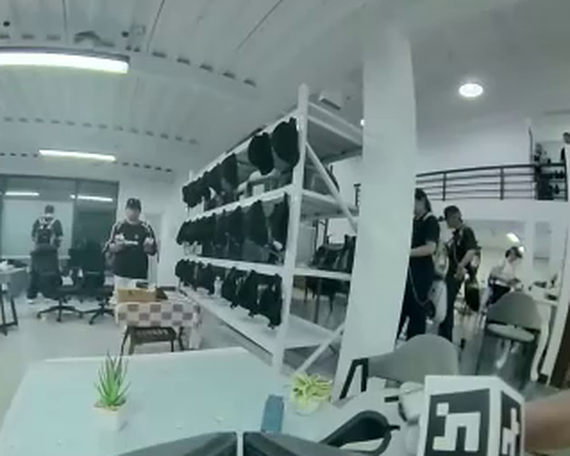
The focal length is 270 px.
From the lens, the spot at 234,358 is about seventy-one centimetres away.
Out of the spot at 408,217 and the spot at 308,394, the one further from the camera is the spot at 408,217.
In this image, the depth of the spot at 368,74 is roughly one hundred seventy-three centimetres.
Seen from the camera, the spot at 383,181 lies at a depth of one hundred fifty-nine centimetres.
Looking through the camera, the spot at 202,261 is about two hundred thirty-five centimetres away.
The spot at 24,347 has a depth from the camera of one hundred seventy-two centimetres.
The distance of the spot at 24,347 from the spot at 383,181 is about three hundred forty-two centimetres.
